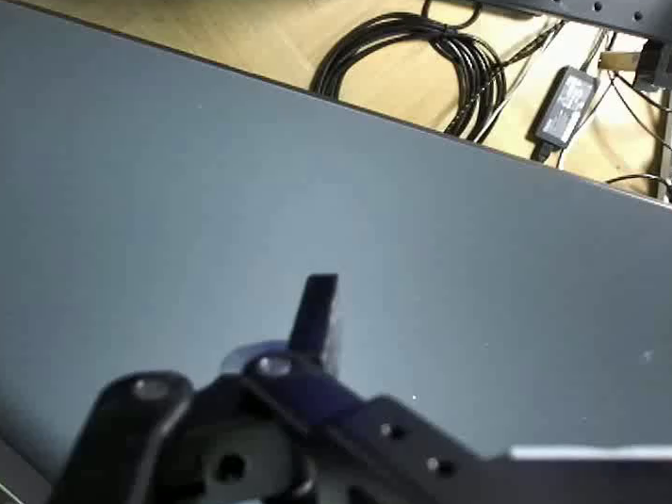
Are the camera and the point at [657, 297] separated by more than 40 cm?
Answer: yes
Report the depth value at the point at [585, 431]. Use centimetres. A rough figure will do.
Answer: 57
Could you figure out which of the point at [139, 194] and the point at [374, 96] is farther away?
Answer: point at [374, 96]
Please report the distance between the lens and the point at [54, 70]. Use centimetres. A rough figure will do.
Answer: 50
If I'm looking through this camera, how far away is the point at [5, 191]? Use centimetres. A rough figure will do.
Answer: 53
